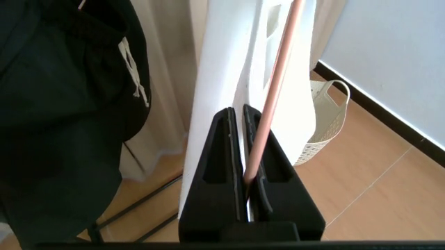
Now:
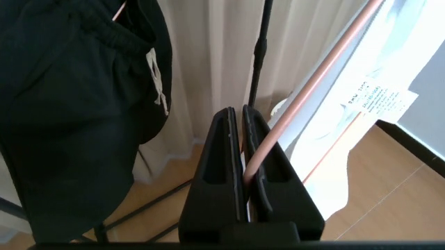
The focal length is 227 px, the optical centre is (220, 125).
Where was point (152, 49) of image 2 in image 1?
[124, 38]
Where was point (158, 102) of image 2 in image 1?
[137, 94]
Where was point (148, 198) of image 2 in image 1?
[141, 194]
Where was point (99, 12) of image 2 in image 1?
[61, 0]
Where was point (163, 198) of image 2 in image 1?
[156, 193]
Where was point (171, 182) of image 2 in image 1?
[163, 177]
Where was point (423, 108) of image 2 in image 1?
[410, 91]
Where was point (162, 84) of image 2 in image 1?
[139, 75]
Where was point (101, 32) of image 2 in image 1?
[65, 22]
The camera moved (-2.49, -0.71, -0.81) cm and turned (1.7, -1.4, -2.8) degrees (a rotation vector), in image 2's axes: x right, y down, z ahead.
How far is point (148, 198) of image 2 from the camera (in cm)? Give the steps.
Same point in image 1: (141, 194)
Lens distortion: small
Without the rotation = (141, 194) rotated by (-1.7, 1.4, 2.8) degrees = (143, 197)
Parallax in x = 143 - 148 = -5 px, too small to triangulate
Estimated depth ≈ 118.9 cm
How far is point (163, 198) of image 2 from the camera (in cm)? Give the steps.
Same point in image 1: (156, 193)
Lens distortion: small
Without the rotation = (156, 193) rotated by (-1.7, 1.4, 2.8) degrees = (158, 197)
Parallax in x = 158 - 163 = -5 px, too small to triangulate
Estimated depth ≈ 118.3 cm
